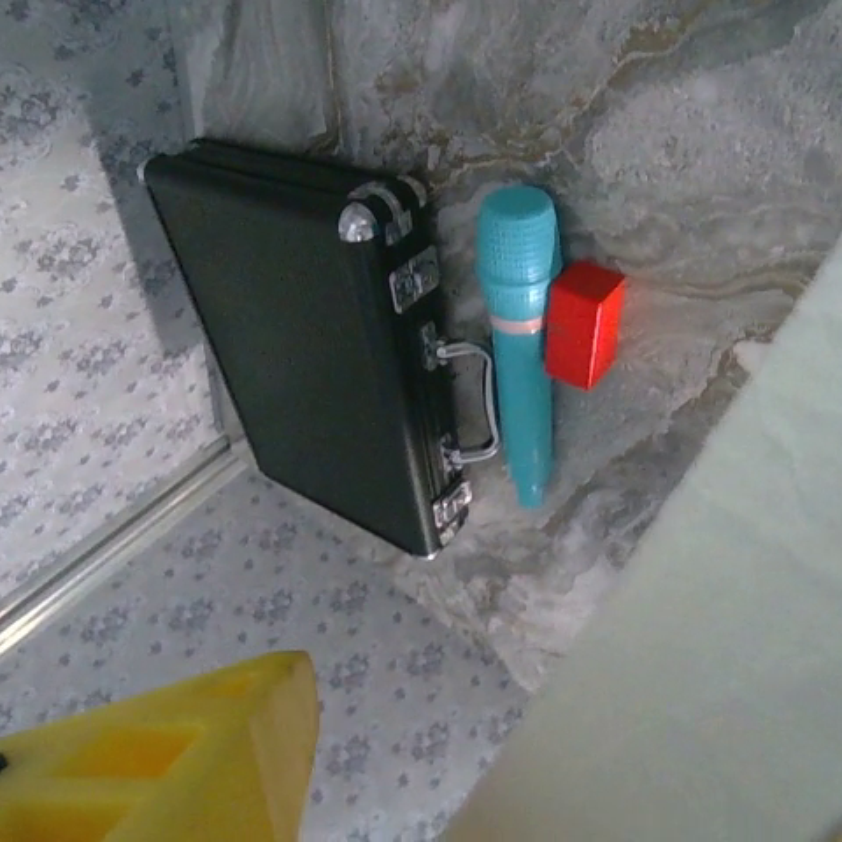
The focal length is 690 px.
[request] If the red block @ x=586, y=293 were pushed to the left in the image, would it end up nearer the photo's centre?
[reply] yes
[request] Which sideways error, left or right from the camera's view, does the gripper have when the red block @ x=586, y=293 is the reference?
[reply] left
